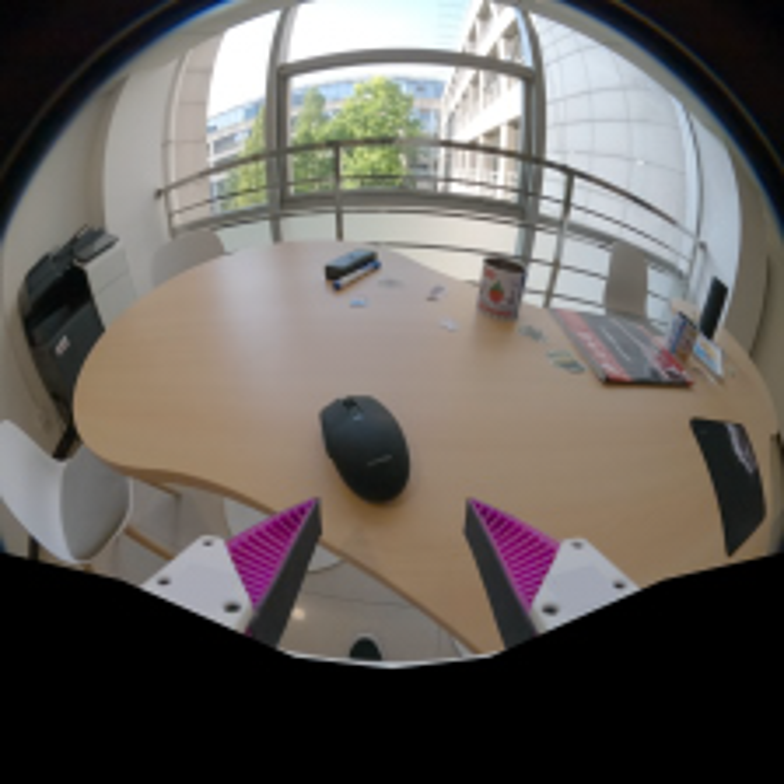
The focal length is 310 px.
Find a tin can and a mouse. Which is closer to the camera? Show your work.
Tin can: pixel (505, 288), depth ≈ 42.1 cm
Mouse: pixel (365, 442), depth ≈ 23.1 cm
Depths: 23.1 < 42.1
Closer to the camera: mouse
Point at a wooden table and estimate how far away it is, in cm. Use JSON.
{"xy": [211, 369], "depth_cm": 35.7}
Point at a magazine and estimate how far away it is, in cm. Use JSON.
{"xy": [621, 344], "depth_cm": 41.8}
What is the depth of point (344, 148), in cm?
125.5
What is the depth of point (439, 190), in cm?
142.9
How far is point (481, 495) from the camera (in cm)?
23.6
